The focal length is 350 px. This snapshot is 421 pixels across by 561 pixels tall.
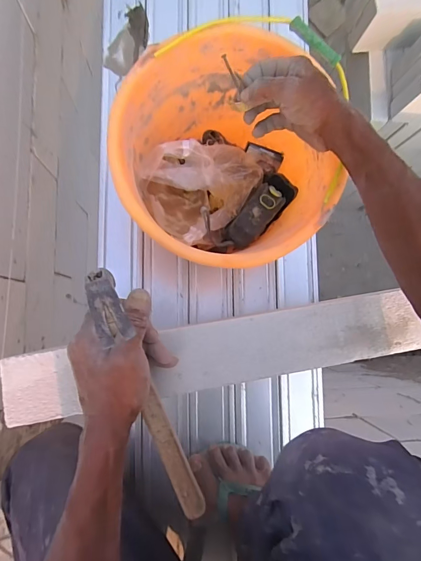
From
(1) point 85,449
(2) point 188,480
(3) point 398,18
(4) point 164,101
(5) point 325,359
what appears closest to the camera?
(1) point 85,449

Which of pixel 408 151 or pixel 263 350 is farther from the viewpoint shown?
pixel 408 151

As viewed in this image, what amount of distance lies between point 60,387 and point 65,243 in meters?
0.775

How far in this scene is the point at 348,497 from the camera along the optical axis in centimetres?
20.8

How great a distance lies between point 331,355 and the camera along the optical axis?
428 mm

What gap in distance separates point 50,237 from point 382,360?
1918 millimetres

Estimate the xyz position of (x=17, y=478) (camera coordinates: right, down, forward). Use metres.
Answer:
(-0.269, 0.276, 0.494)

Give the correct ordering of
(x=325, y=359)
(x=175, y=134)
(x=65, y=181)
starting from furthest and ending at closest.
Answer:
(x=65, y=181), (x=175, y=134), (x=325, y=359)

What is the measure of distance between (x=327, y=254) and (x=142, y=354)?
2.062m

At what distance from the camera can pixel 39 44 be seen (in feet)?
2.856

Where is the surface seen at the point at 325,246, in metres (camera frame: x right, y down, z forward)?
(0.716, -0.216, 2.214)

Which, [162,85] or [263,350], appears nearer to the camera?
[263,350]

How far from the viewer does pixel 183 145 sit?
1.450 feet

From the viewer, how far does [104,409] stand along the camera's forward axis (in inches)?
12.63

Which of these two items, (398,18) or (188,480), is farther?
(398,18)

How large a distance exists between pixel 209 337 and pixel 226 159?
251 millimetres

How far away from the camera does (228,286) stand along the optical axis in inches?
24.51

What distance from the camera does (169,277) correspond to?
613 mm

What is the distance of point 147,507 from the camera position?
0.556 meters

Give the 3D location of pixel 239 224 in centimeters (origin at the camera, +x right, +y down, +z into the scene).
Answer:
(4.4, -8.4, 53.0)

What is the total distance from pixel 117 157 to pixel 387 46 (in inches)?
55.00

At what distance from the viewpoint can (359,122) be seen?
37.0 centimetres

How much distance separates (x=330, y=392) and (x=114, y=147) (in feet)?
4.419
